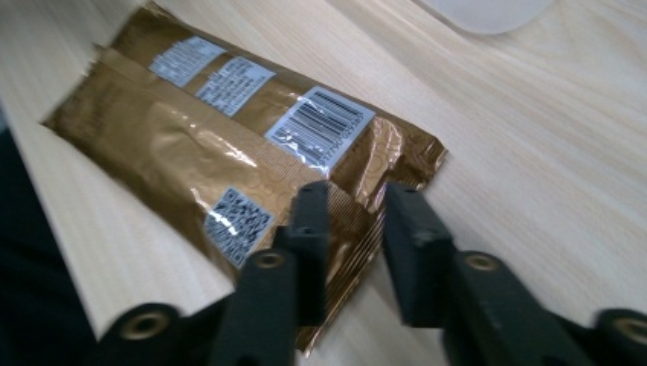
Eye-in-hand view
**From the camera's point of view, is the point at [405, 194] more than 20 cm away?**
No.

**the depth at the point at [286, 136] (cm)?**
12.7 cm.

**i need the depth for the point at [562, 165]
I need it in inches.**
5.1 in.

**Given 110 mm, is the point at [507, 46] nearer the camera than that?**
No.

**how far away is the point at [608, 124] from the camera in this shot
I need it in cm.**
13.1 cm.

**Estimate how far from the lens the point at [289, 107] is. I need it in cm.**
13.3 cm.

